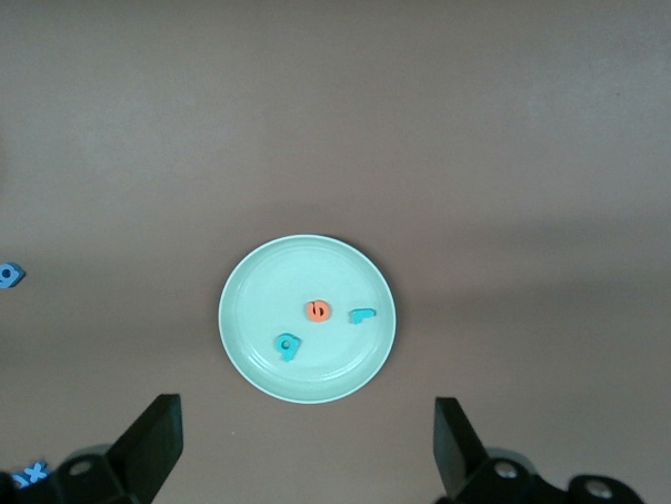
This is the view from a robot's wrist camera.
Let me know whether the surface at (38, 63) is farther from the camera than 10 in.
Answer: Yes
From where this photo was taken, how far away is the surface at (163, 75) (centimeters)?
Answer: 46.0 cm
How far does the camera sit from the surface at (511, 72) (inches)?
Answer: 17.4 in
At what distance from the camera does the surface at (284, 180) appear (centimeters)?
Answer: 47.6 cm
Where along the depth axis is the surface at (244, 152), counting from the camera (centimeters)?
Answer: 47.2 cm
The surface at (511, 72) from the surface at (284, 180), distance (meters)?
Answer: 0.264 m
